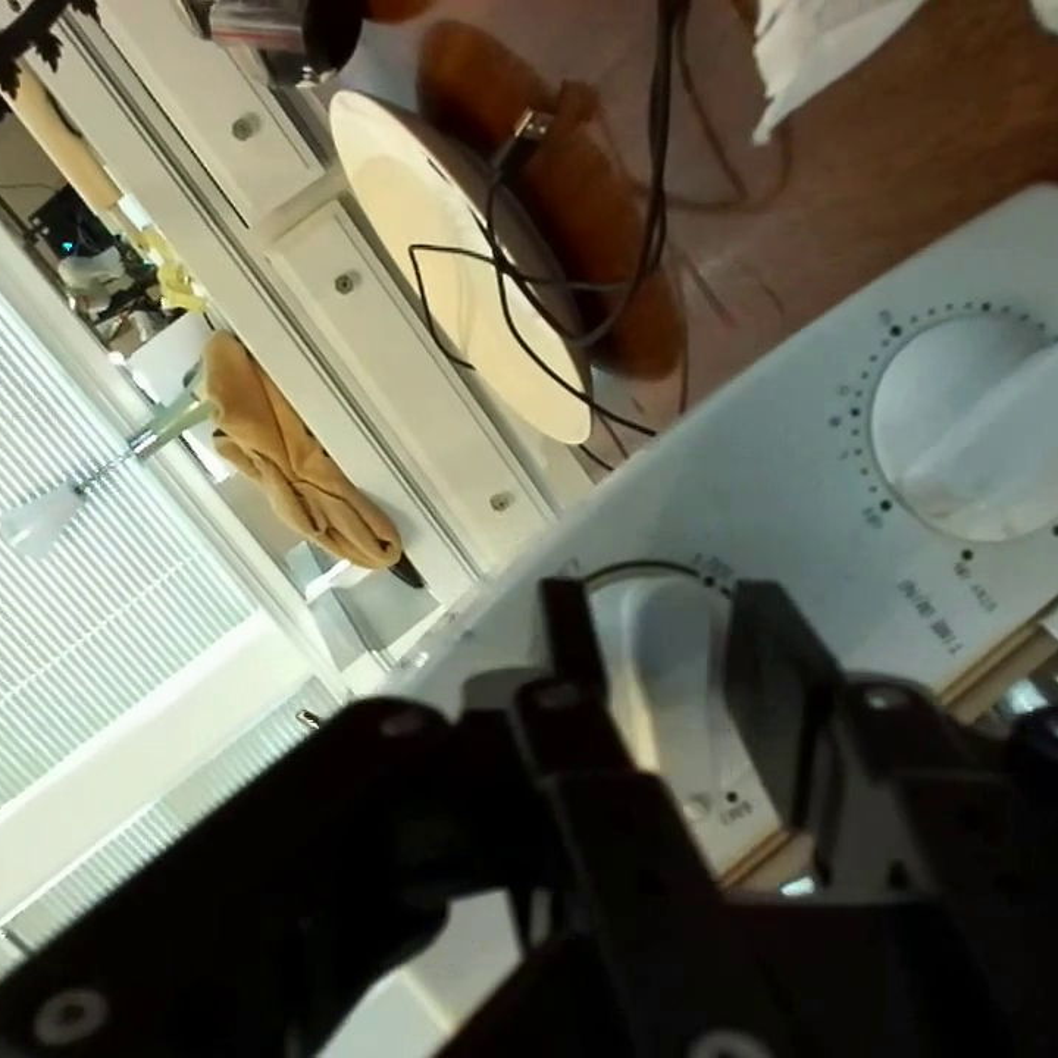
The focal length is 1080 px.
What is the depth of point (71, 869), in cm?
207.2
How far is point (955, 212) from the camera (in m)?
0.259
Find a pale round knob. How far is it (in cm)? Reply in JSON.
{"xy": [994, 394], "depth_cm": 18.1}
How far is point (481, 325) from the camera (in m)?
0.628
